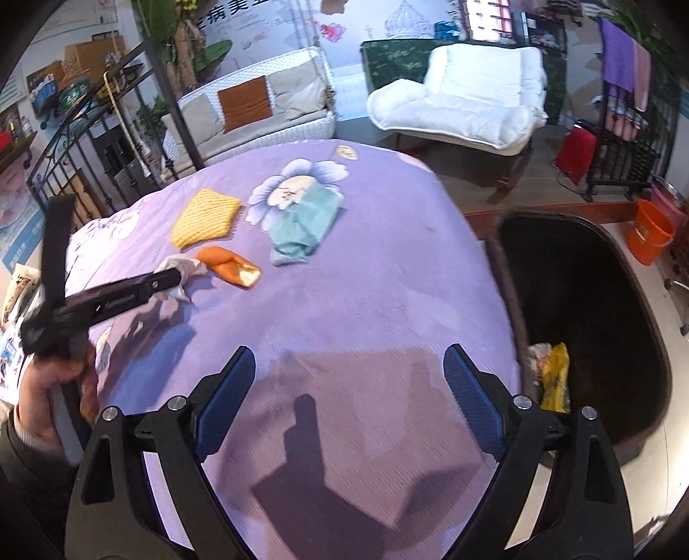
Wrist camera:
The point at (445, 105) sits 39.7 inches from the camera.
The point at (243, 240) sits 11.6 inches from the camera.
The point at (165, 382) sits 6.7 inches from the camera.
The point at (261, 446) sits 5.0 inches from the camera.
